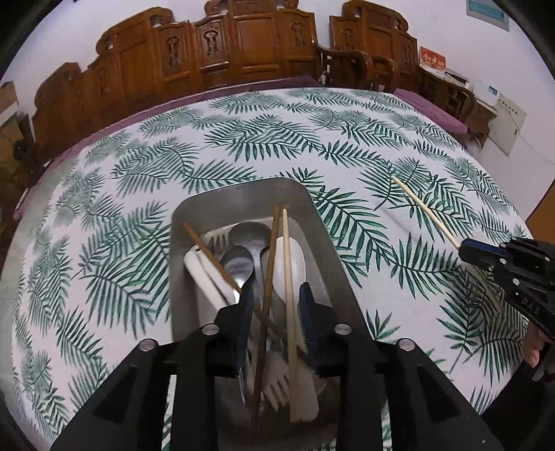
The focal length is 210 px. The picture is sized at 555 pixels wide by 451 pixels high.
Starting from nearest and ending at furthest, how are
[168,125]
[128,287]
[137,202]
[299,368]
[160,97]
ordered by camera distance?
1. [299,368]
2. [128,287]
3. [137,202]
4. [168,125]
5. [160,97]

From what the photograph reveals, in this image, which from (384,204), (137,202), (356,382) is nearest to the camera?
(356,382)

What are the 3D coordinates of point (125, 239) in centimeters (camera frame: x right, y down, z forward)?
(-19.6, 0.5, 22.5)

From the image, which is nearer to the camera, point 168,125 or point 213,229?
point 213,229

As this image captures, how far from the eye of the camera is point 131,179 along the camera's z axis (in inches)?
11.83

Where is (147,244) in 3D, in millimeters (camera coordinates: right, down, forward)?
(-154, 10, 220)

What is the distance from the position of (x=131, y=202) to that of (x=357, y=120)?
0.458 meters

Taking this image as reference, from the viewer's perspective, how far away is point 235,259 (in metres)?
0.180

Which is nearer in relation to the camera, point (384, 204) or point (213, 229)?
point (213, 229)

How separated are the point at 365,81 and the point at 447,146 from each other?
436 mm

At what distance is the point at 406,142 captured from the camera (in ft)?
1.124

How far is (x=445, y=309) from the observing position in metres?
0.160

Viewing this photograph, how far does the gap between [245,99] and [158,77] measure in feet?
2.794

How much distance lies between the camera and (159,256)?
0.210 meters

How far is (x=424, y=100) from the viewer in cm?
89.4

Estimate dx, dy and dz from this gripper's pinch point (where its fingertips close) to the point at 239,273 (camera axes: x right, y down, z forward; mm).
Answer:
(-30, -4, 39)

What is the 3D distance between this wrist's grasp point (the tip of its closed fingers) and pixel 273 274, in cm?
4.8

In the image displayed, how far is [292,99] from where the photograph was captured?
46.5cm

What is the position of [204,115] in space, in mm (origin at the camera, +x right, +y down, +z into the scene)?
(-174, -288, 430)

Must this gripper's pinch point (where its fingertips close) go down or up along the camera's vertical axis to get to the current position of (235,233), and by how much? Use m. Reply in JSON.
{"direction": "up", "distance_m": 0.037}

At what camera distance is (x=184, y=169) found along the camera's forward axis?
0.300m

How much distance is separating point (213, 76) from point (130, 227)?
1095 millimetres

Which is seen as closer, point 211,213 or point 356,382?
point 356,382

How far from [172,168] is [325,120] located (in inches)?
12.05

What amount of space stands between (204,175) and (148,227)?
0.109 meters

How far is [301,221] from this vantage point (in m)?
0.215

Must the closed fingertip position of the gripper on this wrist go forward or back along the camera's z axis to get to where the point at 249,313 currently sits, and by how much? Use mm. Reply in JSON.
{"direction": "back", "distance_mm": 31}
